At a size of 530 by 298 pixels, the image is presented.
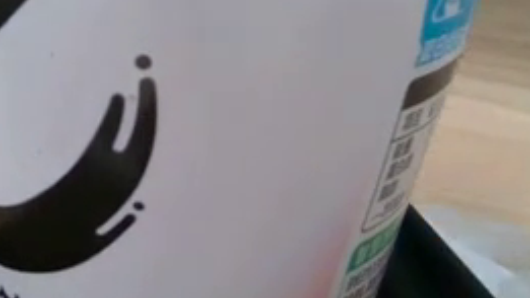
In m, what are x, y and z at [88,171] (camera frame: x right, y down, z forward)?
(-0.018, 0.002, 0.065)

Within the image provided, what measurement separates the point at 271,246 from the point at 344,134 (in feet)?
0.045

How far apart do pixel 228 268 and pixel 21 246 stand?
0.076 feet

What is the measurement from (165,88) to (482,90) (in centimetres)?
34.8

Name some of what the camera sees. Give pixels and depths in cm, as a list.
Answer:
- bottle [175, 96]: 6.2 cm

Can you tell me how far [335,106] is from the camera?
0.067 meters

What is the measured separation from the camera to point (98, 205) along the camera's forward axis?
0.066m

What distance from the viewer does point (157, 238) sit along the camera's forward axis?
0.222 ft

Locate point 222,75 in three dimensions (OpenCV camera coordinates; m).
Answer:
(-0.004, -0.007, 0.062)

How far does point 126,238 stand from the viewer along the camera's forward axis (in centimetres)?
6.8

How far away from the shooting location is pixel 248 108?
64mm

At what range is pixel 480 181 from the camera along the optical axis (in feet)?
1.338

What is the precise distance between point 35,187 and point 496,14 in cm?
33.9

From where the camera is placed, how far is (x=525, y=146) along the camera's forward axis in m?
0.396

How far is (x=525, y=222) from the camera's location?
41.4 cm
